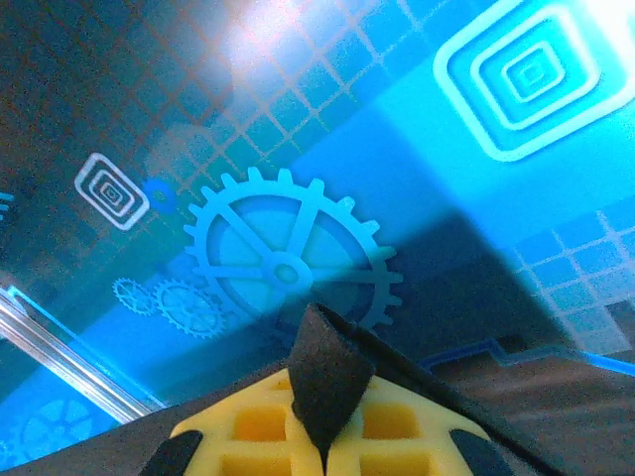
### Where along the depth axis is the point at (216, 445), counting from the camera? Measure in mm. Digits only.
60

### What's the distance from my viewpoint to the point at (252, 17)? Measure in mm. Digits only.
324

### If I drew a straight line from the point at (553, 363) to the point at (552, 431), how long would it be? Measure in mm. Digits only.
135

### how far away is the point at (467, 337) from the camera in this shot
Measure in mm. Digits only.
458

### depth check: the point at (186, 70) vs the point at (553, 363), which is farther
point at (553, 363)

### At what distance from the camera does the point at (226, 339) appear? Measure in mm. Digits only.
616

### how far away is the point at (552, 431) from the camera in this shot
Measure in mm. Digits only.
506

